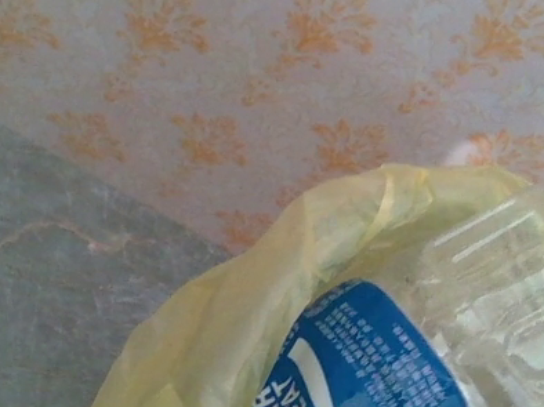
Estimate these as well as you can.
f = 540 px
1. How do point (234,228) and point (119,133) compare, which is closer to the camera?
Point (119,133)
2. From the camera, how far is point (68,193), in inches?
Approx. 16 inches
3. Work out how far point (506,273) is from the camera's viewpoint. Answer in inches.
Approx. 6 inches
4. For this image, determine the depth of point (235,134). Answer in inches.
Approx. 14 inches
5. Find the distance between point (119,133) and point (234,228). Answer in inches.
Approx. 5 inches
